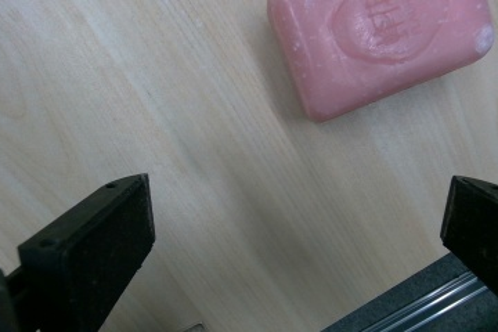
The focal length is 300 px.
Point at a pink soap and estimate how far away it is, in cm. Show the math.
Pixel: (379, 47)
Edges: (287, 60), (476, 60)
Size in pixels = 476 - 287 = 189 px
Actual size ~ 7.3 cm
Depth = focal length * actual size / size in pixels = 300 * 7.3 / 189 = 11.6 cm
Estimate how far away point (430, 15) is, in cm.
10.8
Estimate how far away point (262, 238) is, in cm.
15.0
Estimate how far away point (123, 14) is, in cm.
12.7
